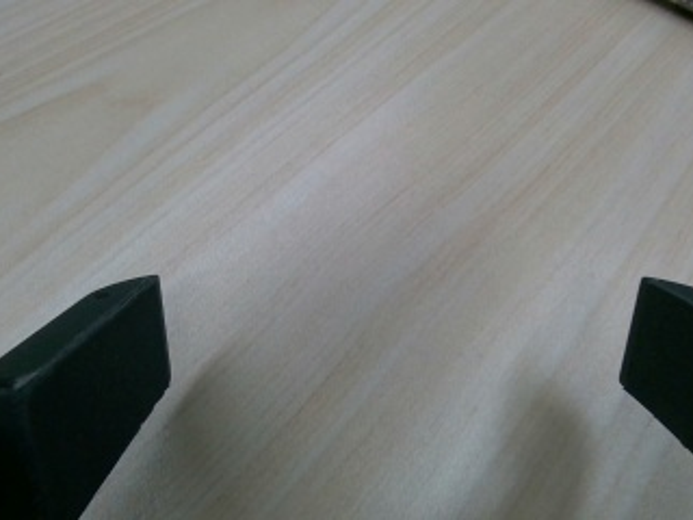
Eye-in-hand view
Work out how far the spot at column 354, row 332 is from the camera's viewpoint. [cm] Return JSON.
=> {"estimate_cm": 11.2}
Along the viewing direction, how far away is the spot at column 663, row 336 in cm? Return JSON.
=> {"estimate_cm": 7.9}
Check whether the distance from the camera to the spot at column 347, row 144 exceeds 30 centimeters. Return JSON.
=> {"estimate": false}
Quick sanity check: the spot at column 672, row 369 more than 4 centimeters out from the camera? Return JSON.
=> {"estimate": true}
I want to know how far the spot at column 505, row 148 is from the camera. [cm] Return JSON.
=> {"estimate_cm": 14.1}
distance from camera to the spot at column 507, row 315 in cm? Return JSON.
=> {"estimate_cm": 11.6}
